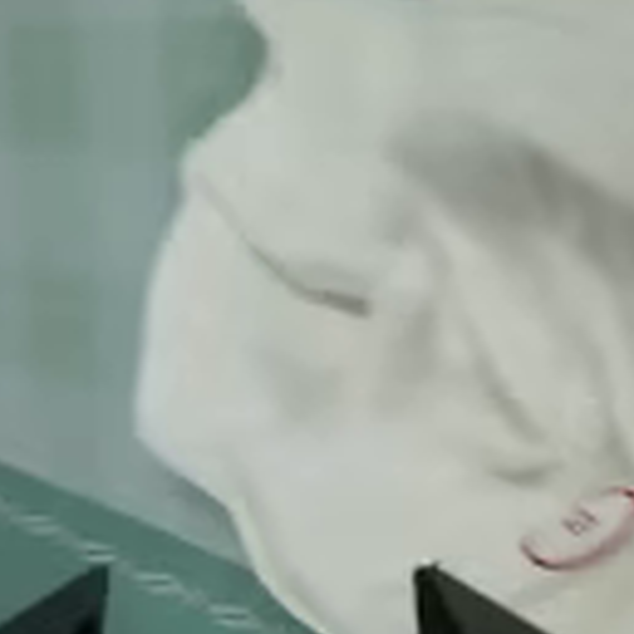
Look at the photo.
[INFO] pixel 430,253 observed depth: 29.3 cm
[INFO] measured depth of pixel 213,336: 35.1 cm
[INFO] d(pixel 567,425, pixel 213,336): 12.4 cm
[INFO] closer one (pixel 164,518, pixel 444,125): Pixel 444,125
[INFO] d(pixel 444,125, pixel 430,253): 3.2 cm
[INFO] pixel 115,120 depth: 37.0 cm
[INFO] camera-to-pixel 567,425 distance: 26.9 cm
